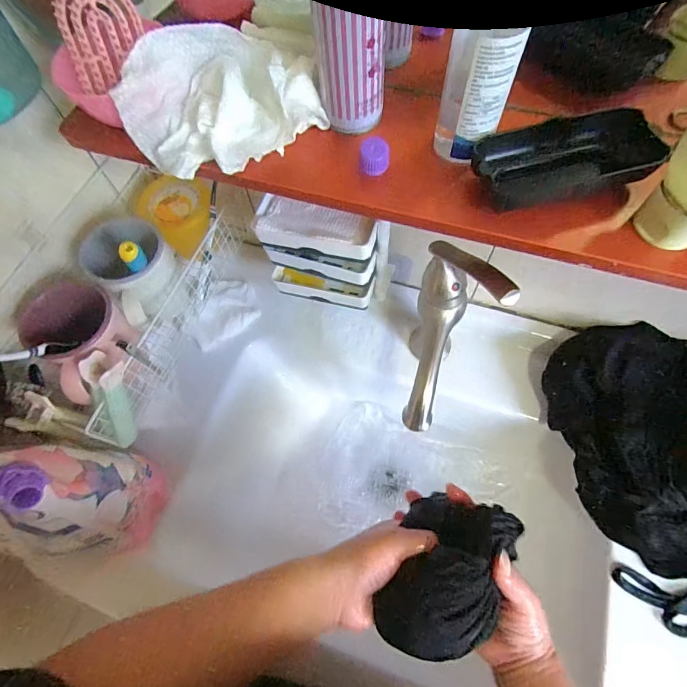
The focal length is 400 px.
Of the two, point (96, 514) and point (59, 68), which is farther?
point (96, 514)

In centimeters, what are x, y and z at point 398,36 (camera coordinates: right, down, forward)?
(4.3, -23.9, 31.0)

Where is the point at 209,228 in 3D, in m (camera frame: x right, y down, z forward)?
(-0.154, -0.133, 0.458)

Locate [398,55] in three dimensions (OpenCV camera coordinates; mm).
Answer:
(44, -231, 319)

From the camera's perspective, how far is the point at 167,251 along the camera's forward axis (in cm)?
42.0

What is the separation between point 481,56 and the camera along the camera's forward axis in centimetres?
21.0

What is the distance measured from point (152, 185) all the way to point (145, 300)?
0.482ft

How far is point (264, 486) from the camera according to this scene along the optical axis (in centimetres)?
56.0

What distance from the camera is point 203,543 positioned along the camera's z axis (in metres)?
0.499

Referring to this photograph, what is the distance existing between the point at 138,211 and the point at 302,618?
453mm

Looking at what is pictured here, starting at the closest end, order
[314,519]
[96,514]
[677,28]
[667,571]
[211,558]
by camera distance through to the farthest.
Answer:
[677,28] < [96,514] < [667,571] < [211,558] < [314,519]

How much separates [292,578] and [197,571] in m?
0.240

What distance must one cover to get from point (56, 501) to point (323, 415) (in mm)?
363

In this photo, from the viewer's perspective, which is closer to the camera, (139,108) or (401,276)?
(139,108)

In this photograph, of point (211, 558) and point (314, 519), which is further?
point (314, 519)

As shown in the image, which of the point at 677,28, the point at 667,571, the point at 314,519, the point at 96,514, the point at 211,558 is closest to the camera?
the point at 677,28

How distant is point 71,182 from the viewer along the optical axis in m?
0.413

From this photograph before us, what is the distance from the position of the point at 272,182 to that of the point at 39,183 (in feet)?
0.877

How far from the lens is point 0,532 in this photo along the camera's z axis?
0.338 metres

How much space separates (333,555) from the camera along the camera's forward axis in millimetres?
319

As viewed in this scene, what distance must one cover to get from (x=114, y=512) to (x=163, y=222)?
0.303 m

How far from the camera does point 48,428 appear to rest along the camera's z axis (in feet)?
1.141

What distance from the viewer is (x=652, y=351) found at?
44.9 cm
